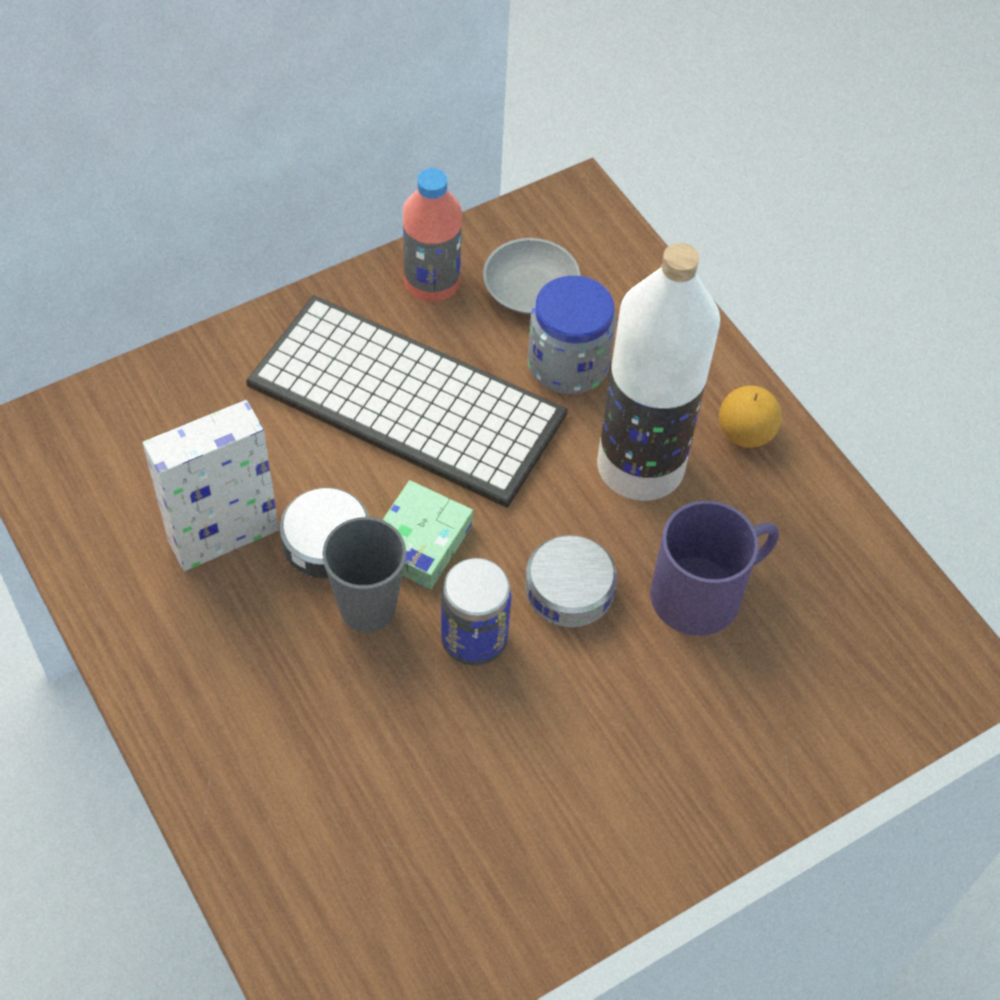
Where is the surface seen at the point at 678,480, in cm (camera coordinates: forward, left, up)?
(159.8, -17.6, 1.9)

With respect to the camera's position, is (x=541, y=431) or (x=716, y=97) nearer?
(x=541, y=431)

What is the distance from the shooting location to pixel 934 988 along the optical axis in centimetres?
228.6

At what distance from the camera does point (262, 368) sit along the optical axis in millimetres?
1652

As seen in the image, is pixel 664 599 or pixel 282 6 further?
pixel 282 6

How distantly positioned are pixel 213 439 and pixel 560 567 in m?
0.34

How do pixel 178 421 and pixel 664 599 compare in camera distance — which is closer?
pixel 664 599

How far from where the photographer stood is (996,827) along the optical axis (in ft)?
5.19

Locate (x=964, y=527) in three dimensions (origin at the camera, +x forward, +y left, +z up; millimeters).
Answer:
(2706, -775, -46)

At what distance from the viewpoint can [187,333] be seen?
5.546 ft

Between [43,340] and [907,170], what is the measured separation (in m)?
1.87

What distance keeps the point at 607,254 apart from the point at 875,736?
61.0 cm

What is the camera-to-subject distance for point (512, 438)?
1612 mm

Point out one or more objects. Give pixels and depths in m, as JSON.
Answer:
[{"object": "bottle", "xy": [657, 378], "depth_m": 1.432}, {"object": "box", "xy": [428, 531], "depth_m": 1.537}]

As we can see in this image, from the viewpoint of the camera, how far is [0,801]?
238.6cm

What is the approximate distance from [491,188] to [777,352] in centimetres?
91.8

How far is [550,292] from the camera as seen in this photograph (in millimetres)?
1611

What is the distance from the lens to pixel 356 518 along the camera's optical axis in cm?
145.5
